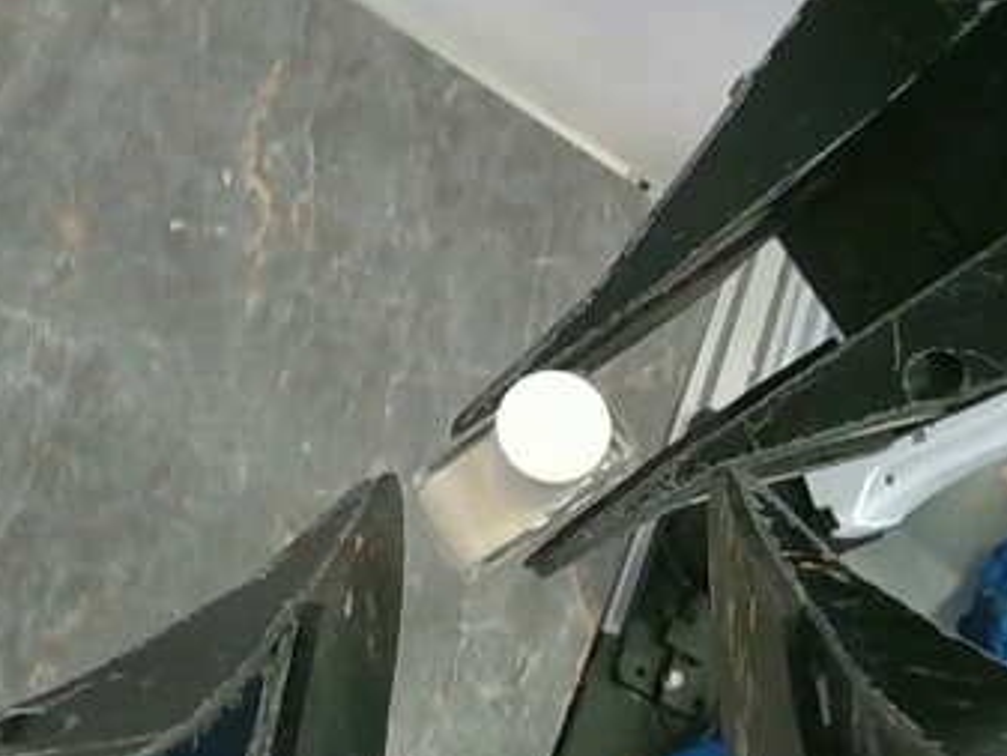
(1) What's the depth to the small white cap?
Solution: About 16 cm
(2) Quick check: the small white cap wider than 4 cm?
Solution: Nope
